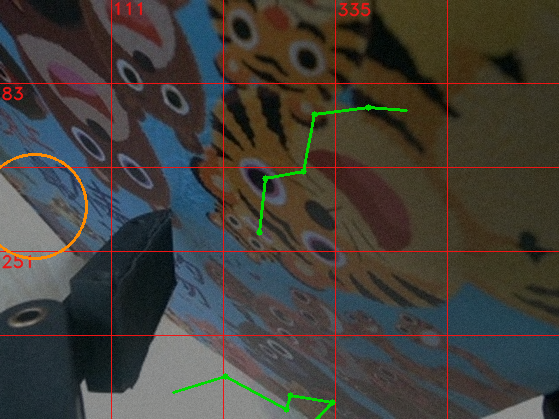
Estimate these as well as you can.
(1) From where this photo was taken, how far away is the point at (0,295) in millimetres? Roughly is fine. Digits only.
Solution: 284
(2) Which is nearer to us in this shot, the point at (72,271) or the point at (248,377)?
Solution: point at (248,377)
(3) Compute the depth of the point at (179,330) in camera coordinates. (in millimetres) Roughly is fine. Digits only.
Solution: 264
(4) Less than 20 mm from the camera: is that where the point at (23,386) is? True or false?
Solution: False
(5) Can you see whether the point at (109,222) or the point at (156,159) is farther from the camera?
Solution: point at (109,222)
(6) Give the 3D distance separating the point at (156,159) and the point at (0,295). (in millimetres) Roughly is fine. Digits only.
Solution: 285
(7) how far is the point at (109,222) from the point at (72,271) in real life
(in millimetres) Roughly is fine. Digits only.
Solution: 160
